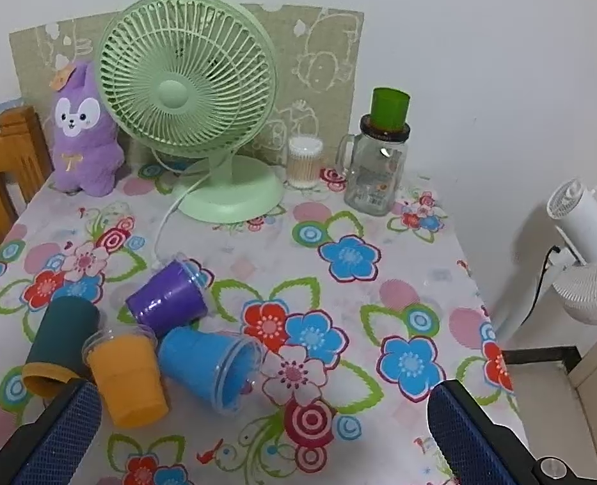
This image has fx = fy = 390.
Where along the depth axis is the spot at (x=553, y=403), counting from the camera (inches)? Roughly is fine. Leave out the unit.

44

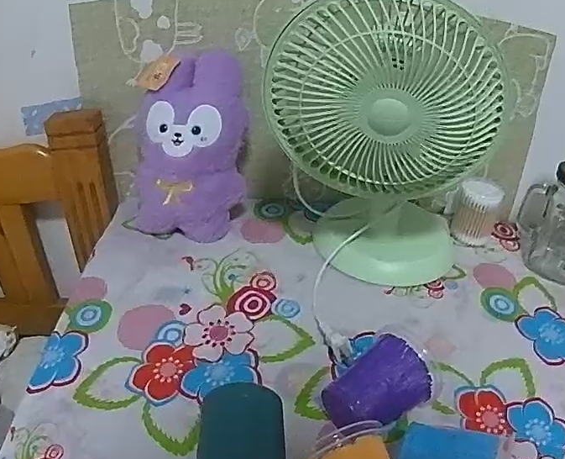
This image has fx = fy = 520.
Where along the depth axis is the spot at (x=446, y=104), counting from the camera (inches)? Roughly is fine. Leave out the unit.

16

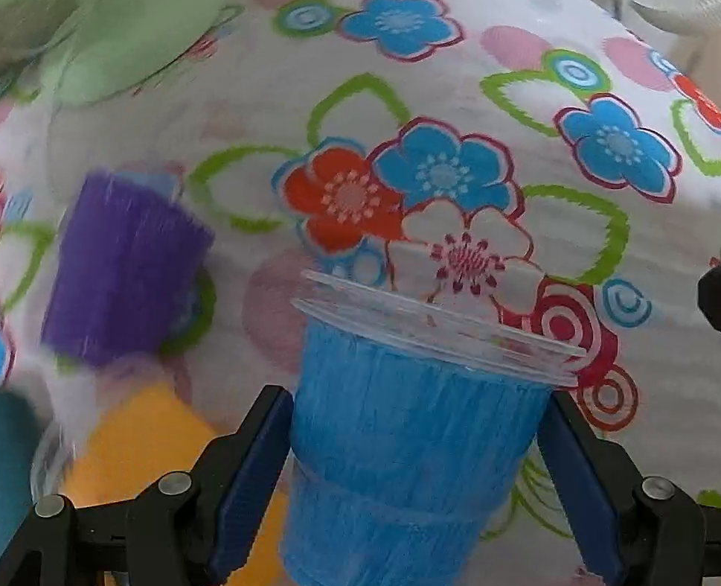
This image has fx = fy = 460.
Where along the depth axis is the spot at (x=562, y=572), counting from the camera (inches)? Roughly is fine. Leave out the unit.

6

